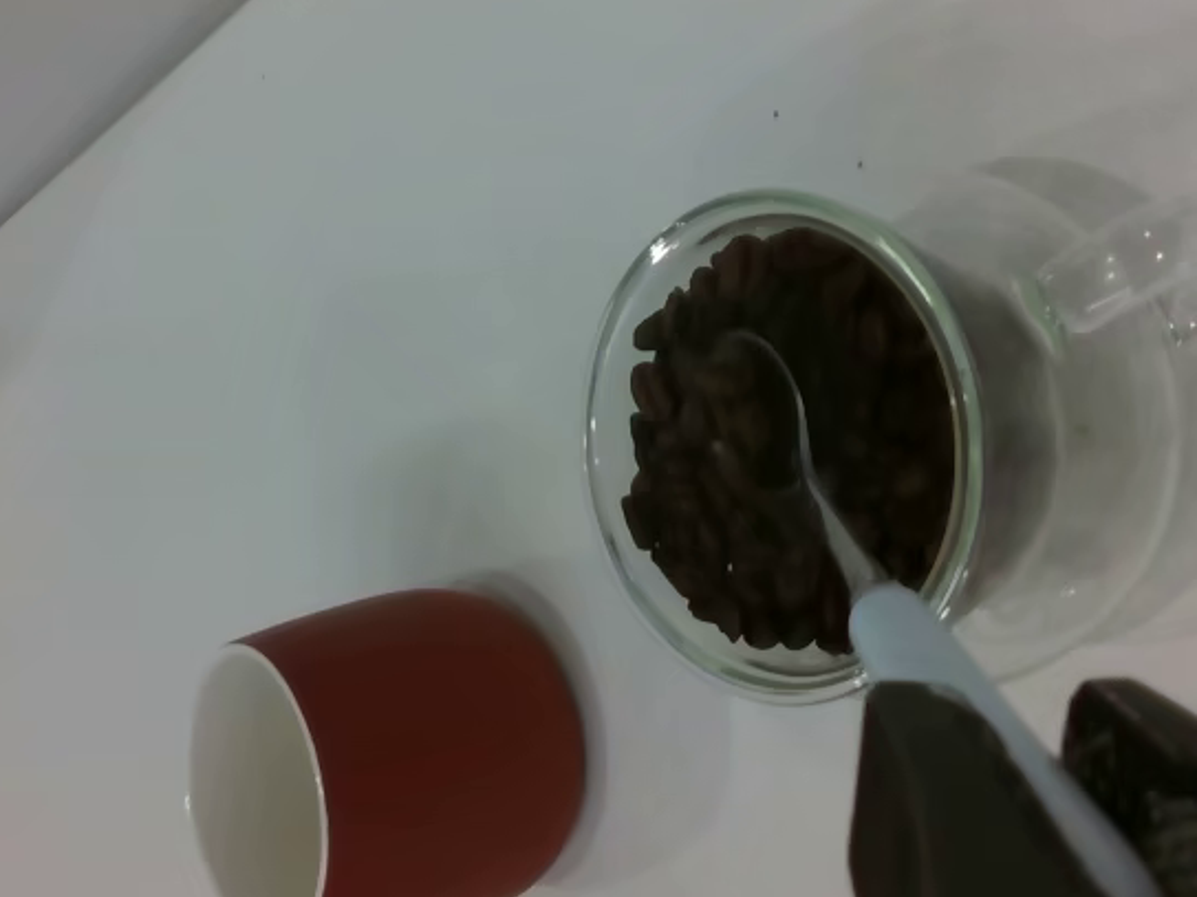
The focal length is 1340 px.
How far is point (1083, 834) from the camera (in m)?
0.115
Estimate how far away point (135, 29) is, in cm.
56.4
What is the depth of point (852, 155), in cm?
31.0
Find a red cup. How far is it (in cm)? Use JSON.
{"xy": [386, 772], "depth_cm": 33.6}
